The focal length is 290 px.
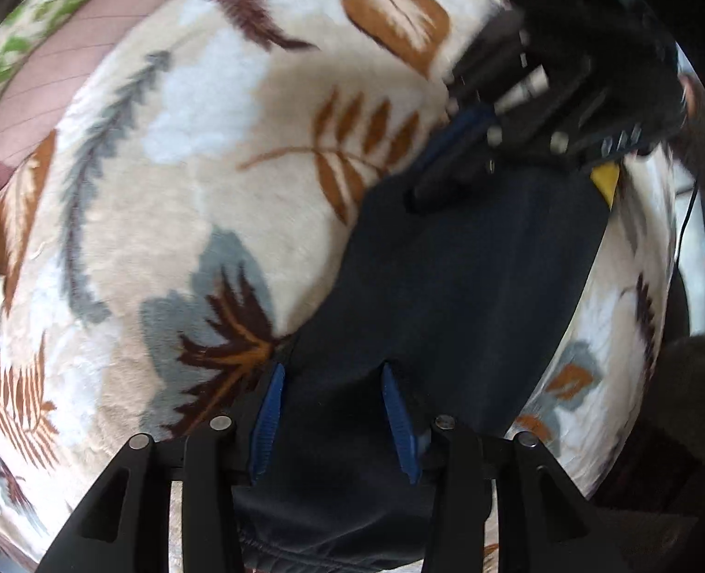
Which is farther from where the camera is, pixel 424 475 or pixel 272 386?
pixel 272 386

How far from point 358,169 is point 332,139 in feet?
0.081

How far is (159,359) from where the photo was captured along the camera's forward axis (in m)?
0.127

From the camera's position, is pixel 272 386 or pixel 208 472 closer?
pixel 208 472

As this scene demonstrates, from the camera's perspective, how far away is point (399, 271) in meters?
0.132

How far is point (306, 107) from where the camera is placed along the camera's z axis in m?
0.148

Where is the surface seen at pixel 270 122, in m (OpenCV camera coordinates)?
(-0.047, -0.099, 0.145)

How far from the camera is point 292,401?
10.9 cm

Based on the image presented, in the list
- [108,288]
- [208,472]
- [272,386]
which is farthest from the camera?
[108,288]

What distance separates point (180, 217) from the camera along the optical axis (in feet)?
0.441

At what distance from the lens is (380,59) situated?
0.520 feet

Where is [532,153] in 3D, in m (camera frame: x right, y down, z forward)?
(0.067, -0.049, 0.081)

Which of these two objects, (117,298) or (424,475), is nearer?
(424,475)

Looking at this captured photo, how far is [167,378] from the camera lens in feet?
0.417

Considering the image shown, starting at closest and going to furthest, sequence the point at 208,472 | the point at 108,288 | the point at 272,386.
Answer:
the point at 208,472, the point at 272,386, the point at 108,288

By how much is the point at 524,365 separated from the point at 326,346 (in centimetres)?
11.3

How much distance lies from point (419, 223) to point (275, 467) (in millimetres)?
133

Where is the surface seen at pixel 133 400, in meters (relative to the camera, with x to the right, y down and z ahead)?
(-0.129, 0.068, 0.122)

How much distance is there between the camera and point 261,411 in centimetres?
7.8

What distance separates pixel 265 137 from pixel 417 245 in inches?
4.15

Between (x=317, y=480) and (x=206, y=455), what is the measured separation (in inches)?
2.67

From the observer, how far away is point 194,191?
0.136m

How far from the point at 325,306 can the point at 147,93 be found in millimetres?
211
